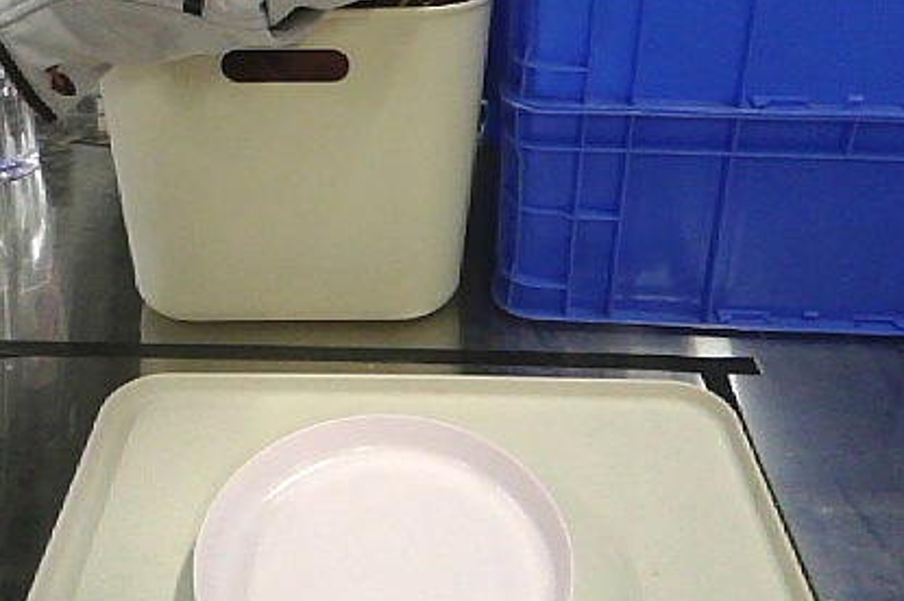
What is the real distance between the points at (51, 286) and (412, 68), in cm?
33.5
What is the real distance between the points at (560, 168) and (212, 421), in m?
0.269
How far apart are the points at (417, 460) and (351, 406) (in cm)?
7.1
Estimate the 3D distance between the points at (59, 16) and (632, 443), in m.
0.403
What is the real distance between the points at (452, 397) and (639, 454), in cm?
11.5
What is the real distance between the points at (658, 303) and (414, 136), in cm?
21.0
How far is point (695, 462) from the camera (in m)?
0.617
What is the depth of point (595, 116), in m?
0.663
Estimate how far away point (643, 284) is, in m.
0.722
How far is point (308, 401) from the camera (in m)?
0.662
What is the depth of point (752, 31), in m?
0.641
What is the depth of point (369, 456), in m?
0.604
